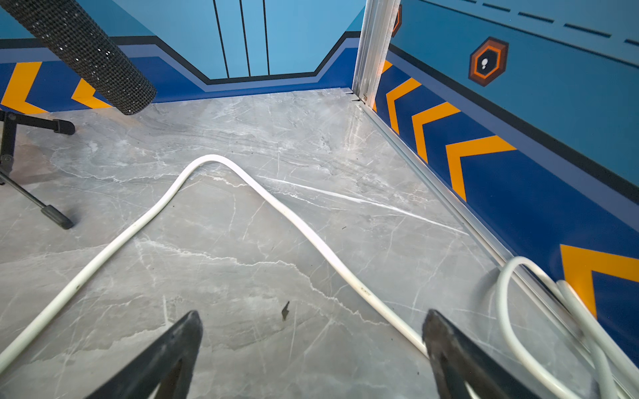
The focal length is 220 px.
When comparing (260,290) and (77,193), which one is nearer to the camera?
(260,290)

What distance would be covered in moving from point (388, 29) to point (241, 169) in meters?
0.348

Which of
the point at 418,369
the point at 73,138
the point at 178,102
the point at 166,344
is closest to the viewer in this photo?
the point at 166,344

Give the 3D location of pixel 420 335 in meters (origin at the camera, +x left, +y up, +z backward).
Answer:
(-0.079, -0.096, -0.163)

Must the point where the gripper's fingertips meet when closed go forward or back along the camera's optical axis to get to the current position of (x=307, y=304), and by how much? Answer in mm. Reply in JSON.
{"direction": "forward", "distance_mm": 79}

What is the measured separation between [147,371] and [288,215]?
6.18 inches

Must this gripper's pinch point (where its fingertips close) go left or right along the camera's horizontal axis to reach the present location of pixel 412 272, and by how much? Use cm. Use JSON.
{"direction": "right", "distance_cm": 8.7}

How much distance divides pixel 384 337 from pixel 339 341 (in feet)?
0.107

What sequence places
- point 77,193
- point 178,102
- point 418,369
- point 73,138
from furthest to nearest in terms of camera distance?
point 178,102, point 73,138, point 77,193, point 418,369

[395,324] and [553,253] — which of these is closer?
[395,324]

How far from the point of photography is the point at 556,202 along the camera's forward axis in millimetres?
220

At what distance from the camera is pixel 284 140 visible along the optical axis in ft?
1.025

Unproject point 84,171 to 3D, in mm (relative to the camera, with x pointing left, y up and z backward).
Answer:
(254, 24, -249)

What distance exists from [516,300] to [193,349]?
0.779 feet

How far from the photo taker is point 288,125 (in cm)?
33.9

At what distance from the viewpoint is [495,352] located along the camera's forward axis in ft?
0.526

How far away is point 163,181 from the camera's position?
0.813 ft

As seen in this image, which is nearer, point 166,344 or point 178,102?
point 166,344

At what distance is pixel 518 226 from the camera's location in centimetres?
25.8

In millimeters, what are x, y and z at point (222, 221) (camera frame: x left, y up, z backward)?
(88, -24, -218)

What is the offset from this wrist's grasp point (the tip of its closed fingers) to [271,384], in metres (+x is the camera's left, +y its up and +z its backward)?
(0.026, -0.061, -0.046)

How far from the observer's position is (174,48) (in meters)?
0.345

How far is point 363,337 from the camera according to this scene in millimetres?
161

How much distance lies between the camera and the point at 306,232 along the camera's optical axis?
208 millimetres

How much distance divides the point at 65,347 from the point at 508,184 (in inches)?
16.44

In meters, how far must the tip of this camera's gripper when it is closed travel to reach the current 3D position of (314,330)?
0.079
